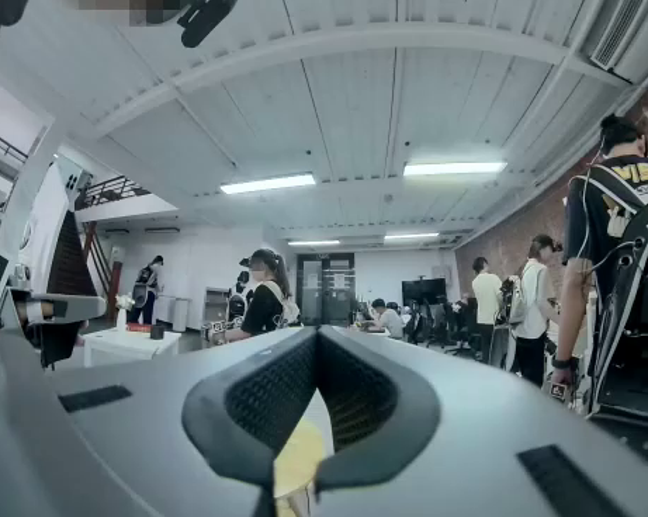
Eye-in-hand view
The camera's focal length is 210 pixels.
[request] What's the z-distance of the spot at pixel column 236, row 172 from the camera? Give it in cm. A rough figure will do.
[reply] 282 cm
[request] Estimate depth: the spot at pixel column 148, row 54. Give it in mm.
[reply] 936 mm
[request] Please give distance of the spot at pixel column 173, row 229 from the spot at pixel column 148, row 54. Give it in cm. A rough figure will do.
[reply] 445 cm
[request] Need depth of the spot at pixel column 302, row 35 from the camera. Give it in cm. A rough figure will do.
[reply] 99 cm
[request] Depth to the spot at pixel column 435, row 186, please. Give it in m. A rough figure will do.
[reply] 3.11 m
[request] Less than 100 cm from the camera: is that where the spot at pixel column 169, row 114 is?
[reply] no
